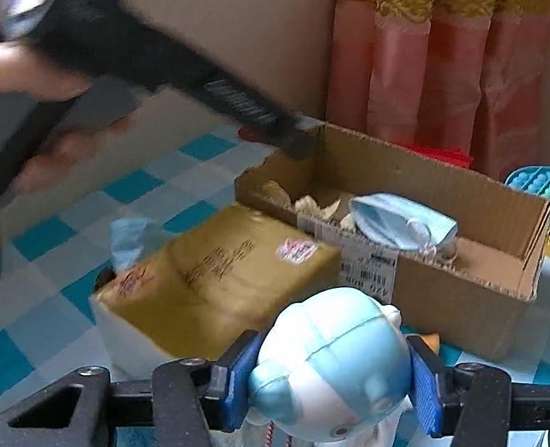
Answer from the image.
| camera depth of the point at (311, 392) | 107 mm. |
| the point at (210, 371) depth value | 103 mm. |
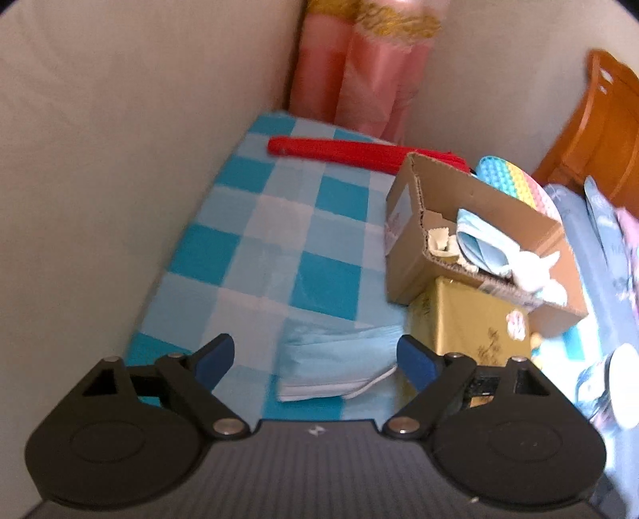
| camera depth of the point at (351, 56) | 384 mm. |
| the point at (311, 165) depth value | 337 mm. |
